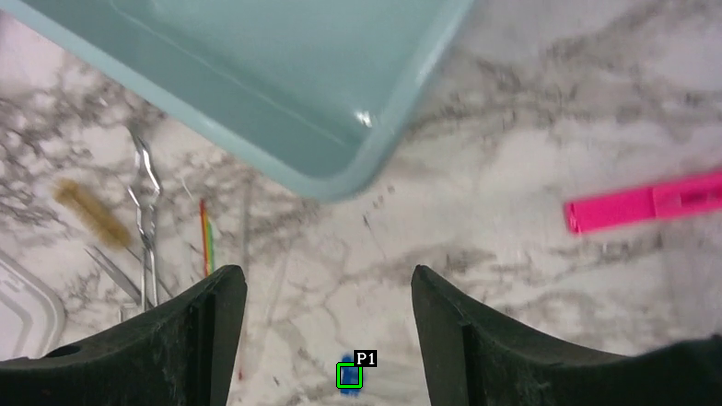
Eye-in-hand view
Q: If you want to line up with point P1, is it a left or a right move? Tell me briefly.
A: For point P1, it's right.
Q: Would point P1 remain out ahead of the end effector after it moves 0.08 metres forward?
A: No.
